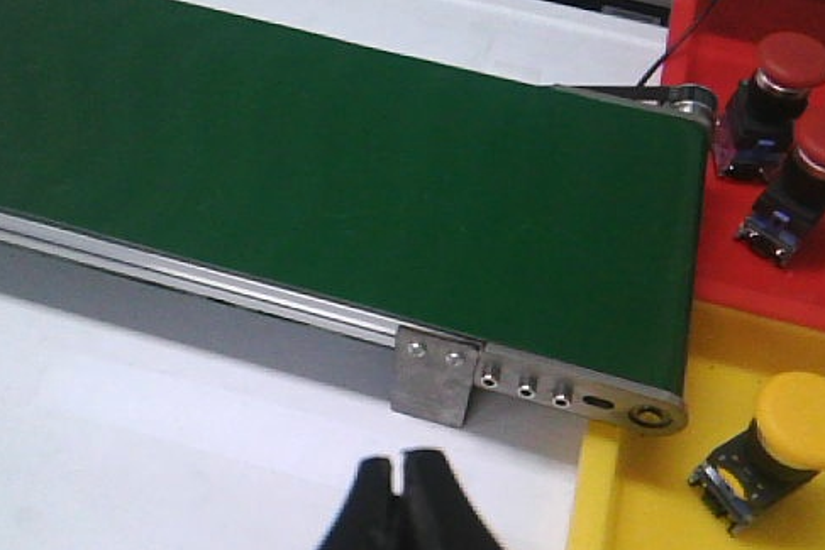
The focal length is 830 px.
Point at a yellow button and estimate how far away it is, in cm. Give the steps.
Location: (808, 417)
Edges: (809, 373), (809, 469)
Span in pixels = 469 - 373 = 96 px
Actual span: about 3.6 cm
Distance = focal length * actual span / span in pixels = 830 * 3.6 / 96 = 31.1 cm
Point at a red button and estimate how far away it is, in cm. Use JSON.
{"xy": [797, 61], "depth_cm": 41.0}
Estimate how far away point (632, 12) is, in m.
0.551
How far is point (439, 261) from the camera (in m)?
0.341
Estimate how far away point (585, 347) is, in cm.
32.1
